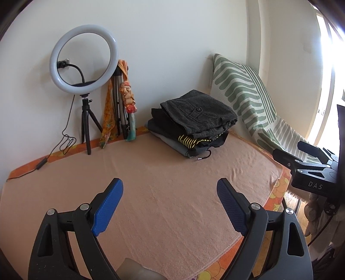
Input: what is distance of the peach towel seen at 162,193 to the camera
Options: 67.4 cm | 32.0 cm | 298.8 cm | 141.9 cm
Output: 32.0 cm
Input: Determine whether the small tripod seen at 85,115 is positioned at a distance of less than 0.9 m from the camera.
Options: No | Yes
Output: Yes
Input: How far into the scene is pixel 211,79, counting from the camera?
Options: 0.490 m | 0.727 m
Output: 0.727 m
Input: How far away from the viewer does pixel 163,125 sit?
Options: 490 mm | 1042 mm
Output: 490 mm
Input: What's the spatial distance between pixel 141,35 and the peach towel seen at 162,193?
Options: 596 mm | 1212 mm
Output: 596 mm
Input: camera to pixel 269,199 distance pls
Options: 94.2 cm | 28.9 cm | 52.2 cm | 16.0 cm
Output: 28.9 cm
